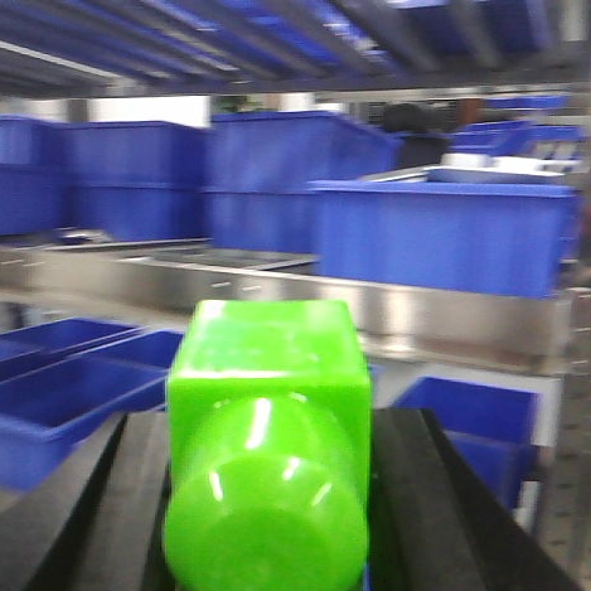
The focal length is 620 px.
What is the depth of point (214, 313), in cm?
11.4
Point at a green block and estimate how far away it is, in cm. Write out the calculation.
Location: (265, 364)
Endpoints: (171, 450), (370, 454)
Size in pixels = sqrt((370 - 171)^2 + (454 - 450)^2) = 199 px
Actual size: about 2.9 cm
Distance from the camera = focal length * actual size / size in pixels = 620 * 2.9 / 199 = 9.0 cm
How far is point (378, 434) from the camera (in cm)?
10.7
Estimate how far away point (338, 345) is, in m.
0.100
